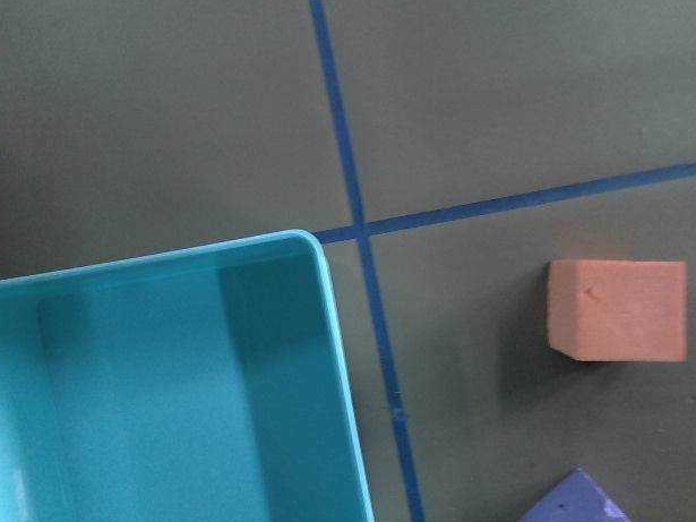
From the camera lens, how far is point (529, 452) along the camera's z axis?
37.5cm

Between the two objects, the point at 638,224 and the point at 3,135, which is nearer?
the point at 638,224

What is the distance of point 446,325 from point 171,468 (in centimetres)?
22.8

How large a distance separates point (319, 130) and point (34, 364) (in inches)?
10.60

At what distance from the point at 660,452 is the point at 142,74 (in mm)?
464

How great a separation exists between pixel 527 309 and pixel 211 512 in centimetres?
27.5

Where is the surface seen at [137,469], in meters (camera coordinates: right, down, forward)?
(-0.156, 0.155, 0.390)

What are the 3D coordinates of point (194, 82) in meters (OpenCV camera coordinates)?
(-0.112, -0.131, 0.388)

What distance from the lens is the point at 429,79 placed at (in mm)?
377

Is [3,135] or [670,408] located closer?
[670,408]

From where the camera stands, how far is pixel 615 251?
1.214 feet

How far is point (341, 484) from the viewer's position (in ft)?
1.250

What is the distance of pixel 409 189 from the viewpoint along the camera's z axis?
1.243 ft

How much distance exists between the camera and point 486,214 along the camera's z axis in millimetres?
376

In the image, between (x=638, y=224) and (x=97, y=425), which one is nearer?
(x=638, y=224)

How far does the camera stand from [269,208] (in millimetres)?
385

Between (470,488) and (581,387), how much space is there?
0.354ft

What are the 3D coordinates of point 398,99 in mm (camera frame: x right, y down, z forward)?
(36, -116, 379)

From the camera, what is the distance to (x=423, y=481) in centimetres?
38.0

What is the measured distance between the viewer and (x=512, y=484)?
376 mm

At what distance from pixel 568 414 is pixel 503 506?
0.082 meters
